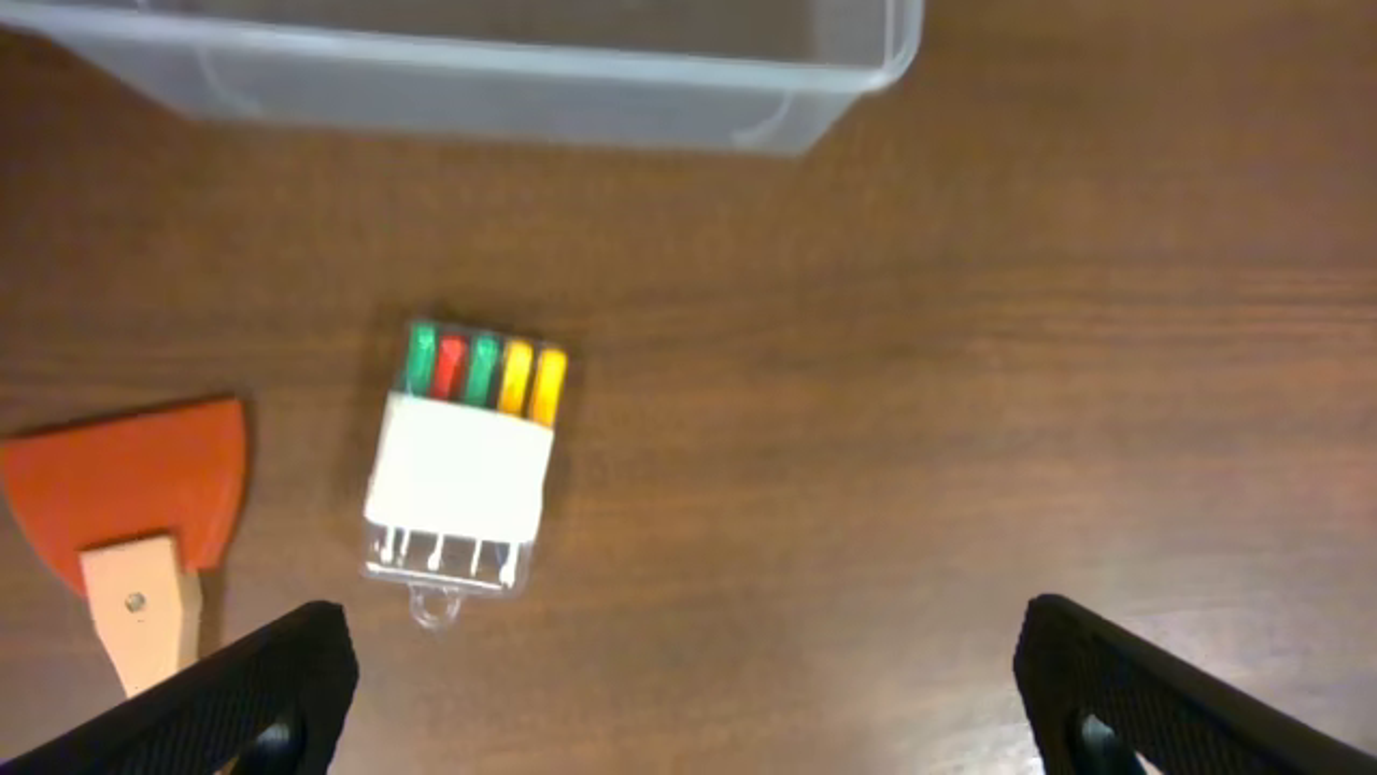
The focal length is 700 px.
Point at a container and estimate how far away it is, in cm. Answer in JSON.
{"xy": [672, 74], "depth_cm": 24.1}
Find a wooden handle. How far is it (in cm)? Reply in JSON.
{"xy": [140, 590], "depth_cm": 28.5}
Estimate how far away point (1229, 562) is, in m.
0.356
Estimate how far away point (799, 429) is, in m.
0.336
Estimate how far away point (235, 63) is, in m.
0.244
